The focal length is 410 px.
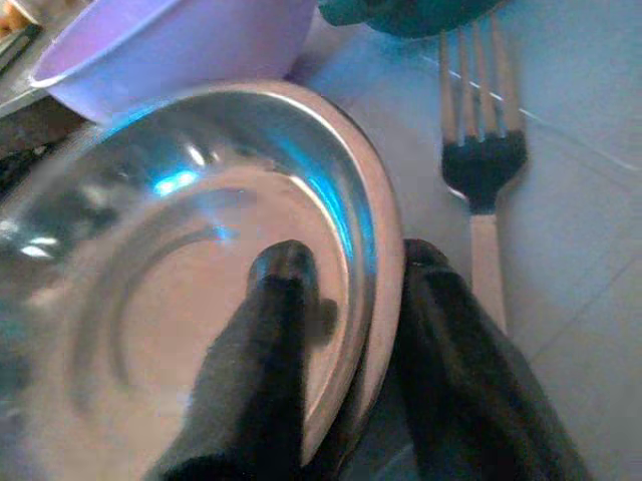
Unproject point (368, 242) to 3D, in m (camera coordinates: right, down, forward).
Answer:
(0.011, 0.002, 0.089)

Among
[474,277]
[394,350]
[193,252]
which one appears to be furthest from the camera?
[193,252]

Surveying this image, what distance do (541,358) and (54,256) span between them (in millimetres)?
177

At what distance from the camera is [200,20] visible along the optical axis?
0.142 metres

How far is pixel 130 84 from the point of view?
5.97 inches

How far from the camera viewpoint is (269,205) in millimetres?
146

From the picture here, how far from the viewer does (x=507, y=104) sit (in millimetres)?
129

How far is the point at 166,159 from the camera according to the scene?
0.539ft

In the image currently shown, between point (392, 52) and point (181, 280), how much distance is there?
0.435 feet

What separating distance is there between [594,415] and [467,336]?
0.132 ft

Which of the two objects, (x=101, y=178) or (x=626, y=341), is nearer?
(x=626, y=341)

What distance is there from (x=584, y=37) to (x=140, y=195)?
16.9cm

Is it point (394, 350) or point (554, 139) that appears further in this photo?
point (554, 139)

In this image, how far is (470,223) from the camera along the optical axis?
0.369 feet

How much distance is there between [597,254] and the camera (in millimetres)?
95

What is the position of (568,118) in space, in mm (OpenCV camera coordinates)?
(72, -33, 117)

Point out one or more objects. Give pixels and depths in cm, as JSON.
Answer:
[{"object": "fork", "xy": [483, 171], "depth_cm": 12.0}, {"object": "dish", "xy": [201, 261], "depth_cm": 15.0}]

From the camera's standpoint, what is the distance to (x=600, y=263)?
9.3 centimetres
